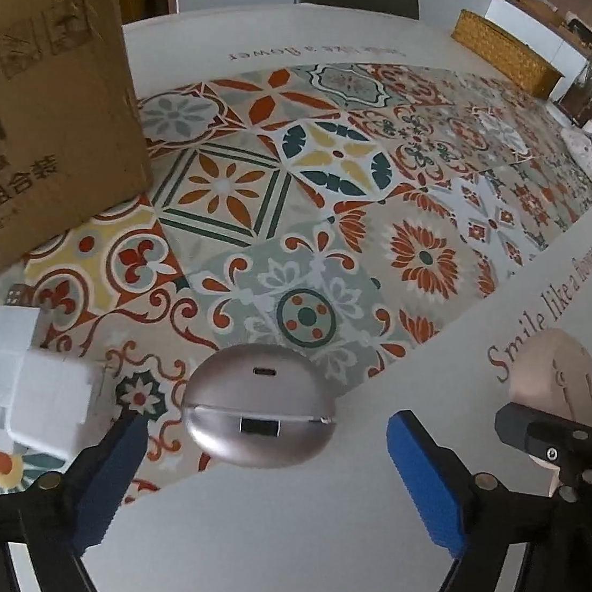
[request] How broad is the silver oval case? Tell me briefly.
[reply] Measured across, the silver oval case comes to 6.1 centimeters.
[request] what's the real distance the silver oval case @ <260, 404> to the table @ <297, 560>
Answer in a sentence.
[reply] In the real scene, the silver oval case and the table are separated by 8.0 centimeters, point to point.
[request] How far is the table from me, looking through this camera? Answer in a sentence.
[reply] By my estimate, the table is 12.3 centimeters from the camera.
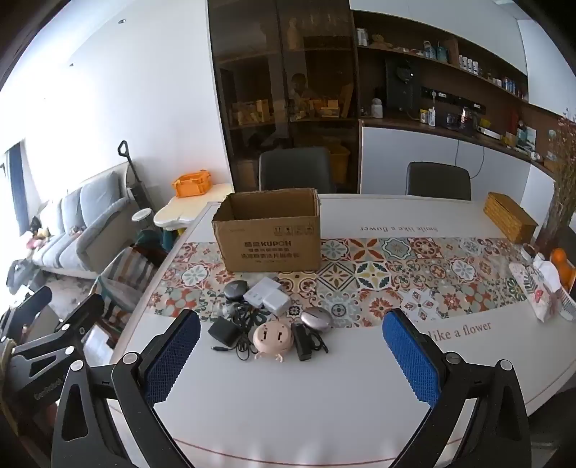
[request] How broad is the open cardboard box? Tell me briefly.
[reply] Measured across, the open cardboard box comes to 23.1 centimeters.
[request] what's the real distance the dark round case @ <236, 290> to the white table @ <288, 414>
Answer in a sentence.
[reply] In the real scene, the dark round case @ <236, 290> and the white table are separated by 27.8 centimeters, point to point.
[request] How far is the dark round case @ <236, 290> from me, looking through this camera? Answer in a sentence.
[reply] By my estimate, the dark round case @ <236, 290> is 46.6 centimeters from the camera.
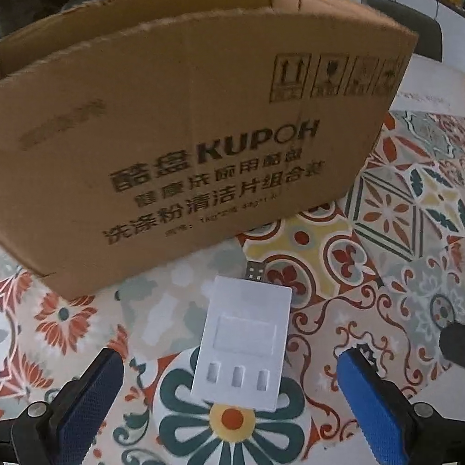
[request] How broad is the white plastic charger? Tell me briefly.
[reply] Measured across, the white plastic charger comes to 4.8 centimeters.
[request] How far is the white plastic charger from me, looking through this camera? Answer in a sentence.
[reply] By my estimate, the white plastic charger is 15.6 centimeters from the camera.
